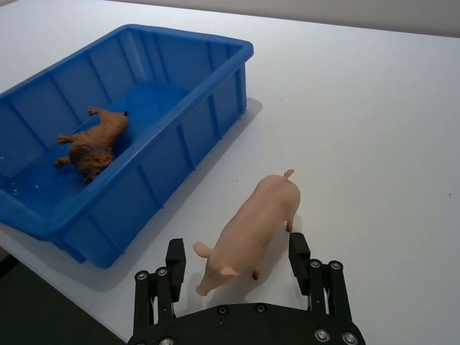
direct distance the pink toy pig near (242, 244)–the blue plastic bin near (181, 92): 24.8 cm
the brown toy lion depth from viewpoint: 24.1 cm
